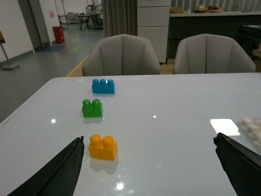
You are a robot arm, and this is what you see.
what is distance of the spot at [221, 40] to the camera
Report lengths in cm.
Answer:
100.4 cm
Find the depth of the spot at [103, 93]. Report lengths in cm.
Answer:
71.2 cm
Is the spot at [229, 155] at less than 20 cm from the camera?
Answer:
yes
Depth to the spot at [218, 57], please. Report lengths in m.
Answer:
1.002 m
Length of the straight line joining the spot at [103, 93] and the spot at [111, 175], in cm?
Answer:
40.5 cm
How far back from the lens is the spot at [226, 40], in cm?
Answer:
100.1 cm
